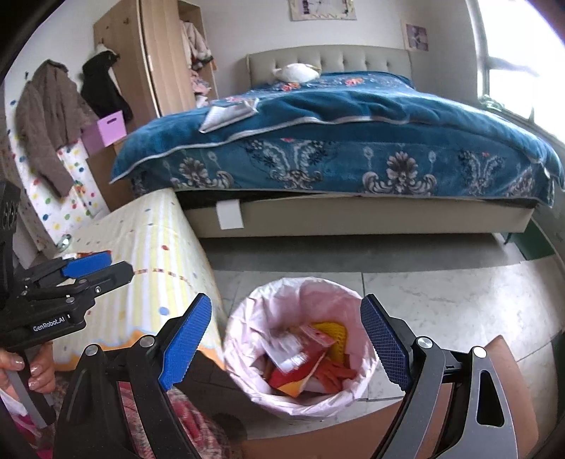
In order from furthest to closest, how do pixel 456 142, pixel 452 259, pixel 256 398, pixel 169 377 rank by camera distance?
pixel 452 259 → pixel 456 142 → pixel 256 398 → pixel 169 377

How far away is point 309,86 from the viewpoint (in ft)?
5.092

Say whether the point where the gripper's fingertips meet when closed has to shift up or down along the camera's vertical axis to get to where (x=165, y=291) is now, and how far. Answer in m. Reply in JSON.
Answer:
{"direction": "down", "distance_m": 0.038}

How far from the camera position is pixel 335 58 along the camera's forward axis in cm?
164.7

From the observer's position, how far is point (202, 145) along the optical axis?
0.506 m

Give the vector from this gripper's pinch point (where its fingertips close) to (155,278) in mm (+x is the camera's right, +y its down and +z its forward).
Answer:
(-201, 22, 161)

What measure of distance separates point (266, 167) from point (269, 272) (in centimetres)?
41.0

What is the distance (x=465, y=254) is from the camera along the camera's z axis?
28.14 inches

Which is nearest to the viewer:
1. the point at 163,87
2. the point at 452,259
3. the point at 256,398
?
the point at 256,398

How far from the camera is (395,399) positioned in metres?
0.403

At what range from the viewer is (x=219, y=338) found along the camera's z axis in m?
0.361

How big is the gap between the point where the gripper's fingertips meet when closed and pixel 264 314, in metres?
0.337

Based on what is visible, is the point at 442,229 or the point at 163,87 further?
the point at 163,87

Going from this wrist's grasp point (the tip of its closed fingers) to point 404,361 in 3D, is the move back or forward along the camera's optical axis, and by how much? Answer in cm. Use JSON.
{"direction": "back", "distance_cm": 6.6}

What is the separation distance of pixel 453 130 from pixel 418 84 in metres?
2.112

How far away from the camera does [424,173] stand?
0.496m

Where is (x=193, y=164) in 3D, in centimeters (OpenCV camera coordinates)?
(-27.2, -22.6, 58.0)

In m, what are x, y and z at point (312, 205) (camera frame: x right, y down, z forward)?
(0.083, -0.105, 0.661)

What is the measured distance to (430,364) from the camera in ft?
0.181

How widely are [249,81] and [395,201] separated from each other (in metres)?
2.333

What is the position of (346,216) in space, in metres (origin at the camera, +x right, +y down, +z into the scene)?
(0.195, -0.073, 0.675)

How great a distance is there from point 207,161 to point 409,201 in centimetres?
61.9

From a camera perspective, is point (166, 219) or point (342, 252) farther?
point (342, 252)

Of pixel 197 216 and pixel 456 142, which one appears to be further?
pixel 197 216

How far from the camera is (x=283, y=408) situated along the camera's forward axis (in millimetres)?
250

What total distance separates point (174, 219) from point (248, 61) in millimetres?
2339

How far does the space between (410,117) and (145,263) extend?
0.644 meters
